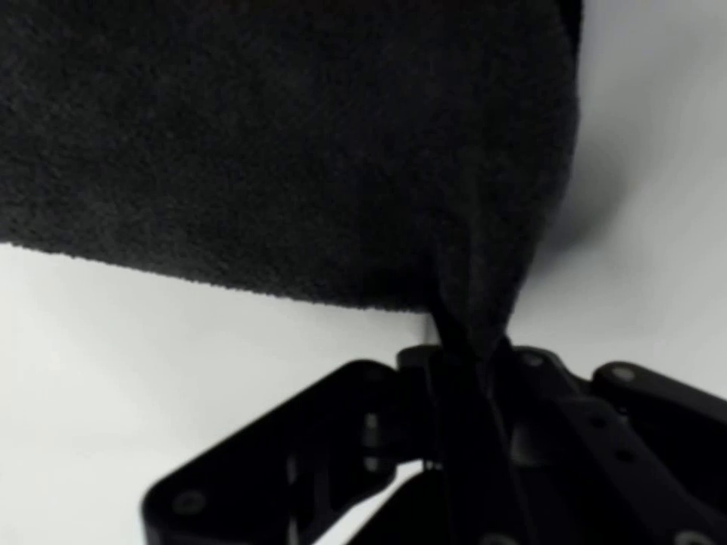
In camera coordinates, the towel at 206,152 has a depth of 0.140 m.
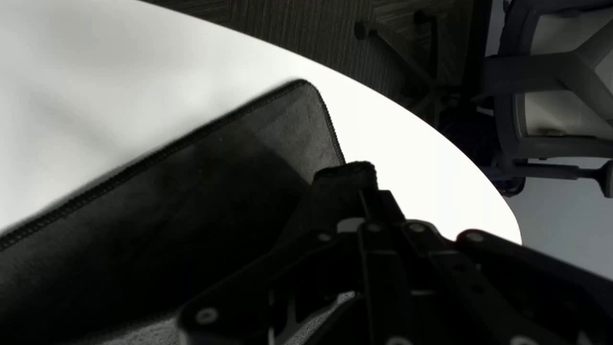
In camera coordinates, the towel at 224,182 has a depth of 0.226 m.
